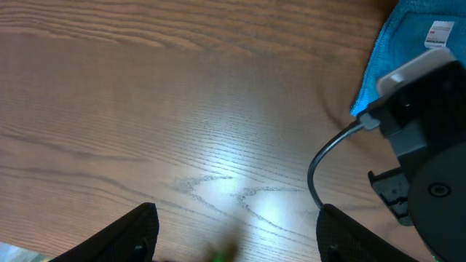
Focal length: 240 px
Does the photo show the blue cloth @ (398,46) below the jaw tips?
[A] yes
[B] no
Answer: [B]
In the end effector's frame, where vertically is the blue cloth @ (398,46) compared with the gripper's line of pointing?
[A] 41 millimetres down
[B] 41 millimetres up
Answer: [B]
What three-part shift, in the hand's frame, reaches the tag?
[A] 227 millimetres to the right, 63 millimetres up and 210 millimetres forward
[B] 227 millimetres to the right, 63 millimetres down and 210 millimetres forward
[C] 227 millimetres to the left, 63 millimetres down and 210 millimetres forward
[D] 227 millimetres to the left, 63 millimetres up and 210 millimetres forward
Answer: [A]
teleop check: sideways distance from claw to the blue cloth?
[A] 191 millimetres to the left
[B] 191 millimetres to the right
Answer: [B]
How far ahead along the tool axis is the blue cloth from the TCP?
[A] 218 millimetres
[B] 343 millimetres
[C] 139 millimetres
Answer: [A]
